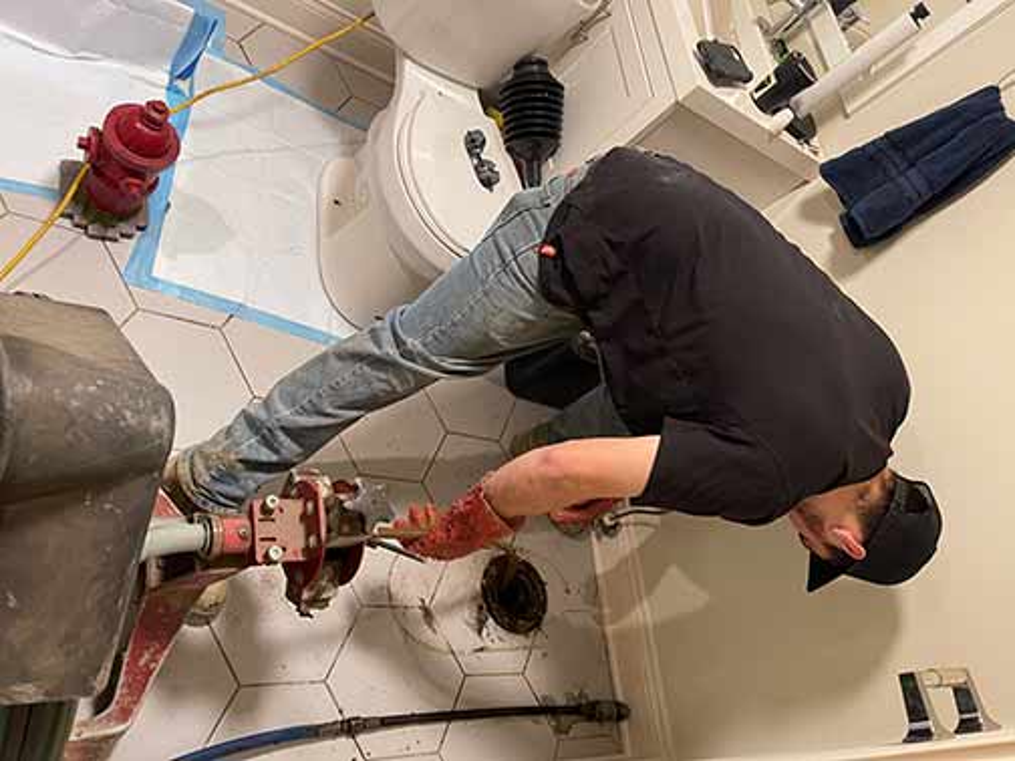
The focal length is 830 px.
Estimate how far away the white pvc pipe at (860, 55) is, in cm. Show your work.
Endpoints: (794, 115), (927, 6)
Real size: about 27.2 cm
Apparent size = sqrt((927 - 794)^2 + (115 - 6)^2) = 172 px
Distance from the camera = focal length * real size / apparent size = 830 * 27.2 / 172 = 131.3 cm
